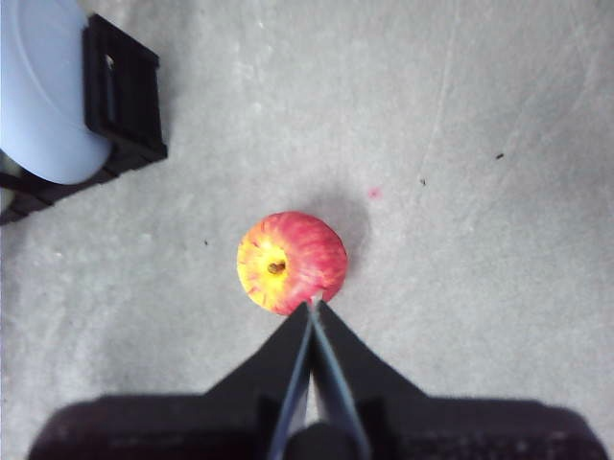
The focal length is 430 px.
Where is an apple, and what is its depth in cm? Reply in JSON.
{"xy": [291, 256], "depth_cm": 28.1}
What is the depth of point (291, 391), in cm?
8.4
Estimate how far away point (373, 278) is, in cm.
32.0
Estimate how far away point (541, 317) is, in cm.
27.0
